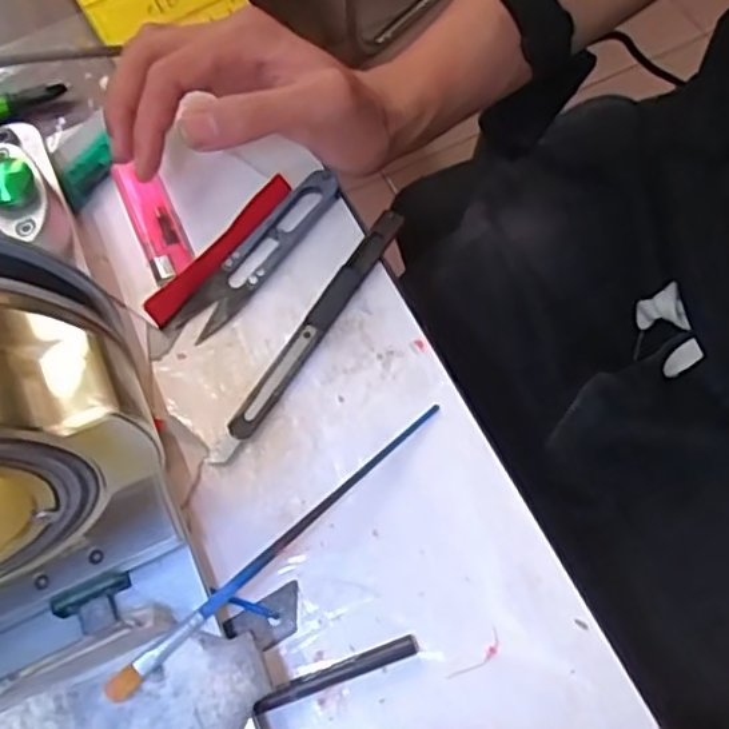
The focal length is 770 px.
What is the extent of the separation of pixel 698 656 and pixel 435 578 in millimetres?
149

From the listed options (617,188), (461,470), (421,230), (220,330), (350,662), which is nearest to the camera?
(350,662)

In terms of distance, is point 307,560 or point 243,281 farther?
point 243,281

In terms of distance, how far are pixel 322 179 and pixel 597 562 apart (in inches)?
9.49

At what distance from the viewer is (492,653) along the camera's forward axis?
0.944 ft

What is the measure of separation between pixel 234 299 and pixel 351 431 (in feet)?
0.280

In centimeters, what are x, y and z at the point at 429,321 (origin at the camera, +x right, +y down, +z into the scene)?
(3.9, -2.6, 46.9)

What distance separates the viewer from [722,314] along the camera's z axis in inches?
16.11

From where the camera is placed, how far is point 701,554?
0.380m

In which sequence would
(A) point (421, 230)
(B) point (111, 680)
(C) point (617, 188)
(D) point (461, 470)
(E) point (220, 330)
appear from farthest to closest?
1. (A) point (421, 230)
2. (C) point (617, 188)
3. (E) point (220, 330)
4. (D) point (461, 470)
5. (B) point (111, 680)

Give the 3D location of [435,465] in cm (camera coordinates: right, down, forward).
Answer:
(3.0, 4.2, 32.1)

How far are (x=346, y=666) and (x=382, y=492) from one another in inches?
2.70

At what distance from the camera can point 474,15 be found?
14.38 inches

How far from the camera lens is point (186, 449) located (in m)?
0.328

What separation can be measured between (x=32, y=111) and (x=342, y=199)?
0.608 feet

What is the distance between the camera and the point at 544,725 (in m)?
0.277

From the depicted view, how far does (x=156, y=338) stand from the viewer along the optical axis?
0.357 m

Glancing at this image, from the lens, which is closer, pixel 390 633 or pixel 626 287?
pixel 390 633

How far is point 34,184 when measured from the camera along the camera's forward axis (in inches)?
13.35

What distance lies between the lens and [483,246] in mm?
468

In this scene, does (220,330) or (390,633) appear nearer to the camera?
(390,633)

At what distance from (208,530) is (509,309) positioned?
0.787 feet

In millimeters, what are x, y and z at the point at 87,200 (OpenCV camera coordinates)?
(-140, -82, 389)
